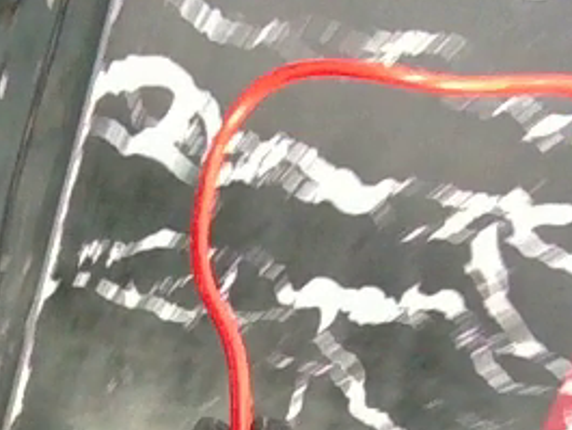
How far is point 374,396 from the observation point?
0.266 m

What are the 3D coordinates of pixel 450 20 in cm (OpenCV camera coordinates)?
(5.3, -6.2, 31.4)

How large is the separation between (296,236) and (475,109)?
0.081m

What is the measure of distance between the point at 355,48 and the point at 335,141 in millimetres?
32

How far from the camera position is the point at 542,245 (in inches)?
11.97

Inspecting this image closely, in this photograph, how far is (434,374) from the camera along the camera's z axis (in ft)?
0.903

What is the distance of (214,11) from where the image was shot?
0.280m

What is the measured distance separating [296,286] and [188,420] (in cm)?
5.0

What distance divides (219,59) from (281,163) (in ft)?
0.113

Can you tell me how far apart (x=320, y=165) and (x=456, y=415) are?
0.085 metres

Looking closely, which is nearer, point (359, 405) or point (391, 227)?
point (359, 405)

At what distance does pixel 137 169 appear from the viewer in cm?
25.7

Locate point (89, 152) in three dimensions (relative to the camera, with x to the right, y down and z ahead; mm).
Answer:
(-52, -16, 253)

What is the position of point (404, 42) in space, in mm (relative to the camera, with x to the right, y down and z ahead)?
(38, -54, 304)

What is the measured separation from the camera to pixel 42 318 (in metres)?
0.236

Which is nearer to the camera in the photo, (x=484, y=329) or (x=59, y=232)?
(x=59, y=232)

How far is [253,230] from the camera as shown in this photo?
10.44 inches

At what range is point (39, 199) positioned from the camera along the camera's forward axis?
24.5 centimetres

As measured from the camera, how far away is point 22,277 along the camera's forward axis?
238mm

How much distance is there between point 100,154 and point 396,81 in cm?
9.8
